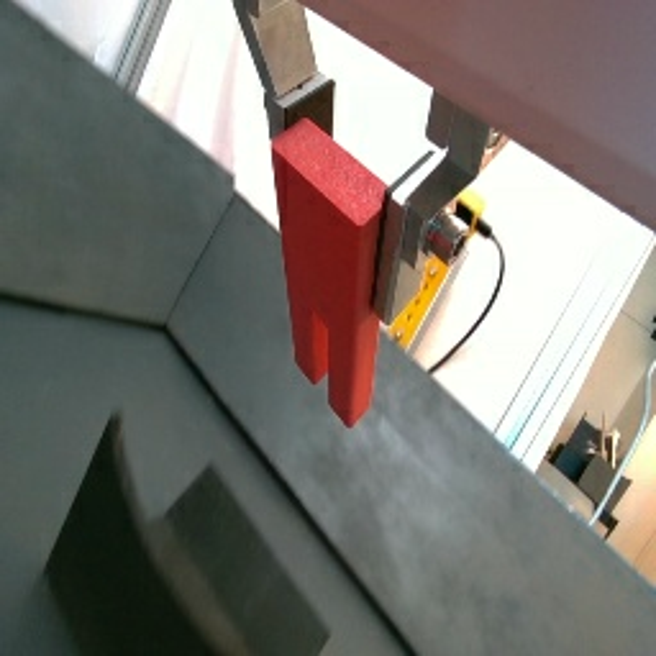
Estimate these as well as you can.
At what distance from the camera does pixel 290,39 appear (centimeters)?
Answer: 12.2 centimeters
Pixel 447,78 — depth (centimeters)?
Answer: 7.6 centimeters
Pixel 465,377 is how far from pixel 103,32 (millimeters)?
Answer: 934 millimeters
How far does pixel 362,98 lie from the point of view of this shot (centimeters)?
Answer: 69.0 centimeters
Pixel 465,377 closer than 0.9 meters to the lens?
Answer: yep
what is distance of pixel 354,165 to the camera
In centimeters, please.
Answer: 11.9 centimeters
